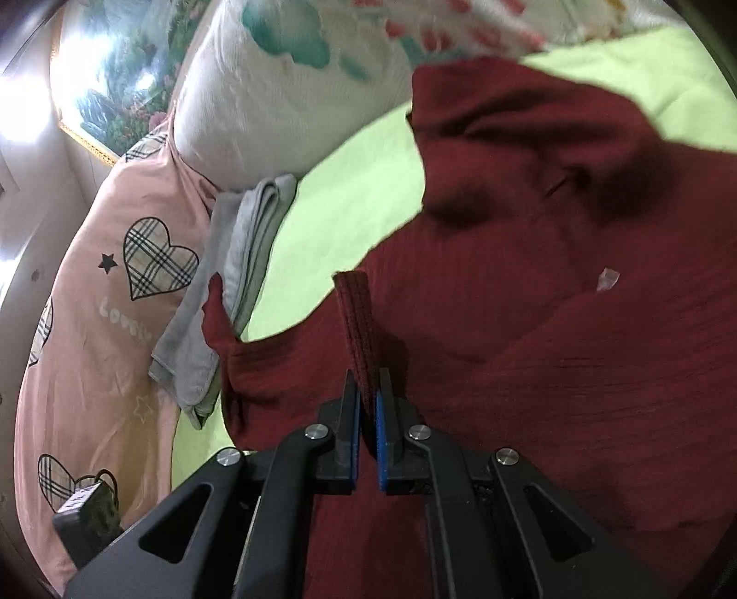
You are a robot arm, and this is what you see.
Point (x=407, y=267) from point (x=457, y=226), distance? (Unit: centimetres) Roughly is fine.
roughly 5 centimetres

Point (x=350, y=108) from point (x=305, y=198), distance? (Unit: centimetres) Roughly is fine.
roughly 17 centimetres

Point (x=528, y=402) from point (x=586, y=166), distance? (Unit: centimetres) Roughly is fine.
roughly 15 centimetres

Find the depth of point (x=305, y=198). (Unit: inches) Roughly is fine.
roughly 18 inches

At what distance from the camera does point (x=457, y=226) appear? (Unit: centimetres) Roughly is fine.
roughly 20 centimetres

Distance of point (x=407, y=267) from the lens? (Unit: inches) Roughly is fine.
roughly 8 inches

